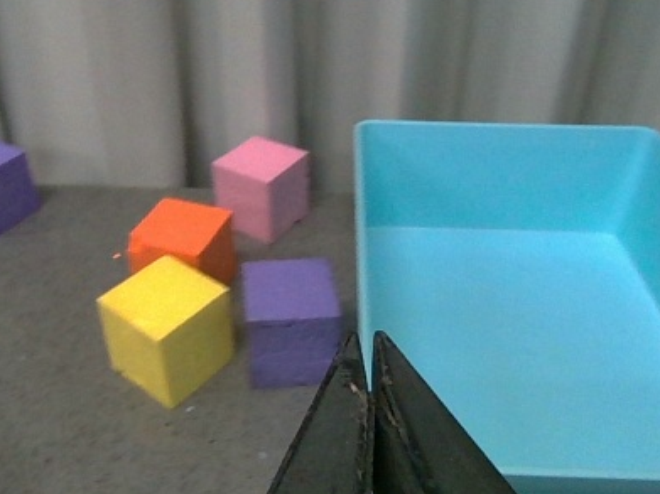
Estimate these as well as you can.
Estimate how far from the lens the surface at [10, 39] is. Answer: 58.6 centimeters, roughly.
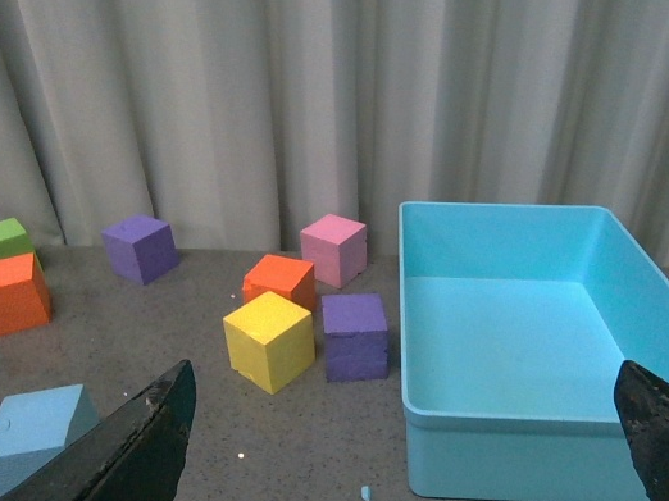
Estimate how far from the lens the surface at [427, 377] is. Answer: 48.7 centimeters, roughly.
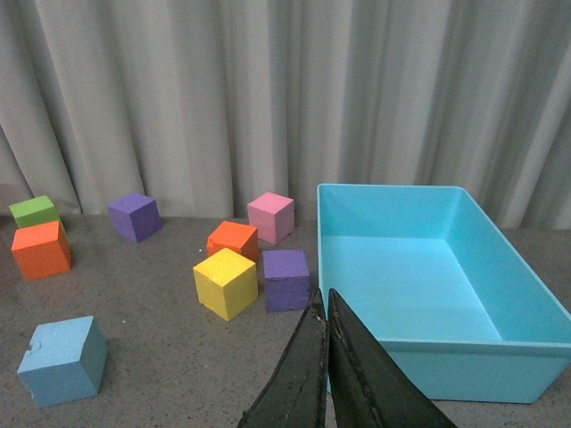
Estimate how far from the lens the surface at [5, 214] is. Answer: 72.3 centimeters, roughly.
